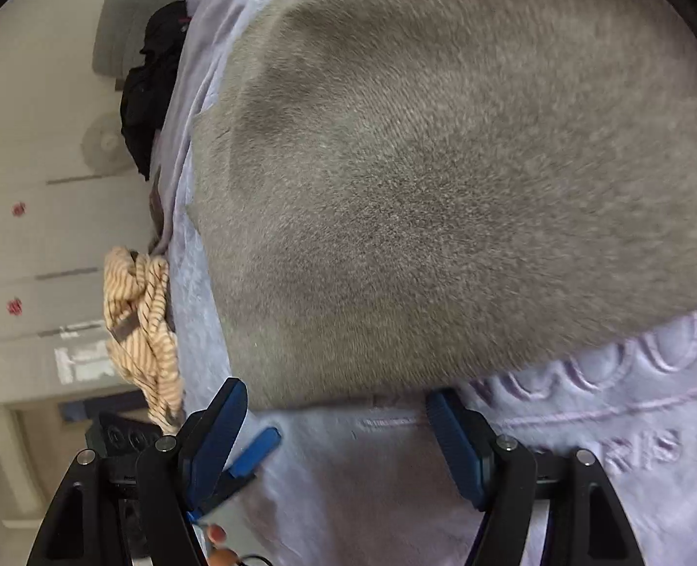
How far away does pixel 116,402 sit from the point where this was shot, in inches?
It's 71.3 in away.
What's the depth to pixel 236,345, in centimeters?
Approximately 23.6 cm.
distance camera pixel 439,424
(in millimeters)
That's 91 mm.
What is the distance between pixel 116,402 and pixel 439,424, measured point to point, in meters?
Estimated: 2.776 m.
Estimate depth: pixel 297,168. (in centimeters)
Estimated at 14.4 cm.
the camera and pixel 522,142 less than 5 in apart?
yes
